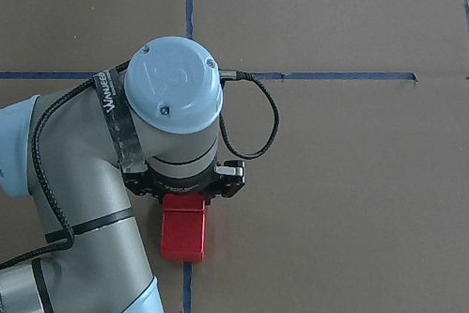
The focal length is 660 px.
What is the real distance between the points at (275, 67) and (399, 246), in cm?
28.8
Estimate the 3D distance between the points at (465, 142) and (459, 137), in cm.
1.0
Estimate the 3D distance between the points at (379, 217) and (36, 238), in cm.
43.0
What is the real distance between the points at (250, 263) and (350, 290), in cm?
12.4
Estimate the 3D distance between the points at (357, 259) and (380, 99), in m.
0.225
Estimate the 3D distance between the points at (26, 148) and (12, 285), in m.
0.106
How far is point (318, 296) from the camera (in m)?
0.794
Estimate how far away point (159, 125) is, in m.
0.524
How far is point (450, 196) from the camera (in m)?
0.840
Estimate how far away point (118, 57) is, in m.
0.904
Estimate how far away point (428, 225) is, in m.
0.824
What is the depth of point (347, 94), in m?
0.891
